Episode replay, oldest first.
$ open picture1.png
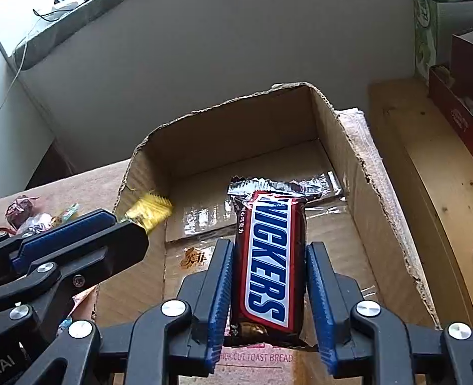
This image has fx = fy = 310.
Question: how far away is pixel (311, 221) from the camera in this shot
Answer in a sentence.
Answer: The estimated depth of pixel (311, 221) from the camera is 22.9 cm.

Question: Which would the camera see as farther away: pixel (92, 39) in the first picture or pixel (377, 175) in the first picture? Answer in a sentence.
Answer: From the camera's viewpoint, the farther of pixel (92, 39) in the first picture and pixel (377, 175) in the first picture is pixel (92, 39) in the first picture.

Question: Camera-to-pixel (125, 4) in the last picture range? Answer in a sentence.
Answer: Looking through the camera, pixel (125, 4) in the last picture is about 59.3 cm away.

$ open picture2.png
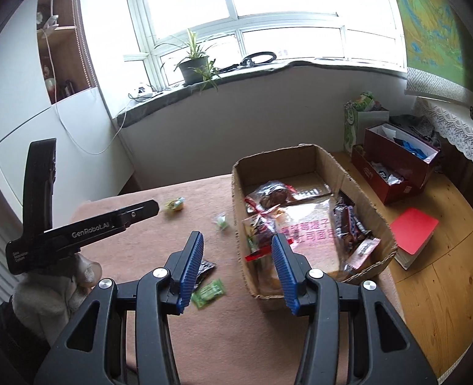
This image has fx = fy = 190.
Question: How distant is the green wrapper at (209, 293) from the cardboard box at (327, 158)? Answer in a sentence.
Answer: The Euclidean distance from the cardboard box at (327, 158) to the green wrapper at (209, 293) measures 28.6 cm.

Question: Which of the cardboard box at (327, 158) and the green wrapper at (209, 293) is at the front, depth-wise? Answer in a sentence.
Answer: From the camera's viewpoint, the closer of the cardboard box at (327, 158) and the green wrapper at (209, 293) is the green wrapper.

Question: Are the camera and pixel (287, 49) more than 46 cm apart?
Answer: yep

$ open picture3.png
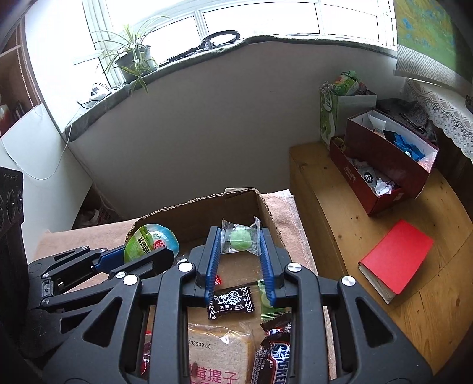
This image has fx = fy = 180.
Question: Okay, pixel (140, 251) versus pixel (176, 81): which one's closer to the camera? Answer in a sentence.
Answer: Measured from the camera, the closer of pixel (140, 251) and pixel (176, 81) is pixel (140, 251).

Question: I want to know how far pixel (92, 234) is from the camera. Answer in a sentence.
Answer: The camera is separated from pixel (92, 234) by 29.0 cm.

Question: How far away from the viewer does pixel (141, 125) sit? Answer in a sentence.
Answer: The distance between the camera and pixel (141, 125) comes out to 57.9 cm.

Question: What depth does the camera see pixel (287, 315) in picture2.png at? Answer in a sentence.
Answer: The depth at pixel (287, 315) in picture2.png is 18.0 cm.

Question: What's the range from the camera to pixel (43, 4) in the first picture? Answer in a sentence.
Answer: The depth at pixel (43, 4) in the first picture is 80.0 cm.

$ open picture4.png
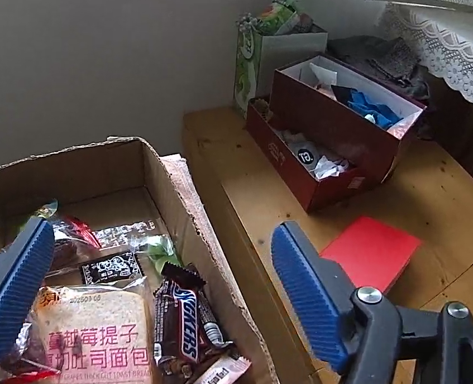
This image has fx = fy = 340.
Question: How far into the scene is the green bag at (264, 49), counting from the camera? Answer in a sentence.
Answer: By my estimate, the green bag at (264, 49) is 72.2 cm from the camera.

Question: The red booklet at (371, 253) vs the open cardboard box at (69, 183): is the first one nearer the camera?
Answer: nope

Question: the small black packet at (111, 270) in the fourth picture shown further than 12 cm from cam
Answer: yep

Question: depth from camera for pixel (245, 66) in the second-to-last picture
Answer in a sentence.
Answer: In camera coordinates, pixel (245, 66) in the second-to-last picture has a depth of 48.9 cm.

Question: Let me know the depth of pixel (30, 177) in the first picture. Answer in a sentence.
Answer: Relative to the camera, pixel (30, 177) in the first picture sits at a depth of 77.9 cm.

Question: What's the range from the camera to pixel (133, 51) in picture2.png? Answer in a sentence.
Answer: Along the camera's viewing axis, pixel (133, 51) in picture2.png is 97.7 cm out.

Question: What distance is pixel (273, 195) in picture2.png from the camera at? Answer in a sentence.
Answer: By my estimate, pixel (273, 195) in picture2.png is 29.6 cm from the camera.

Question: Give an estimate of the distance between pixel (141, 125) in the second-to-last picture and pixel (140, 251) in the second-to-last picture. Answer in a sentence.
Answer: The actual distance between pixel (141, 125) in the second-to-last picture and pixel (140, 251) in the second-to-last picture is close to 59.8 cm.

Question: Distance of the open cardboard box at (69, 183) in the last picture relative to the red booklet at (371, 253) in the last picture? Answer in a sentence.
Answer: Measured in 3D, the distance from the red booklet at (371, 253) in the last picture to the open cardboard box at (69, 183) in the last picture is 49.4 cm.

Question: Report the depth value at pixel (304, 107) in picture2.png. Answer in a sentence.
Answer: By my estimate, pixel (304, 107) in picture2.png is 72.3 cm from the camera.

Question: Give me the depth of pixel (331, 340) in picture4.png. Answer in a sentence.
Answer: Pixel (331, 340) in picture4.png lies at roughly 8.1 cm from the camera.

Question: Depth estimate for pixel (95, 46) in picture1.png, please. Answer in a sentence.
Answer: Pixel (95, 46) in picture1.png appears at a camera distance of 66.9 cm.

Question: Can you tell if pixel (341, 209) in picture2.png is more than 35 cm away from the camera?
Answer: nope

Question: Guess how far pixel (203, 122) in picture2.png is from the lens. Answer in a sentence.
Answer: Pixel (203, 122) in picture2.png is at a depth of 77.4 cm.

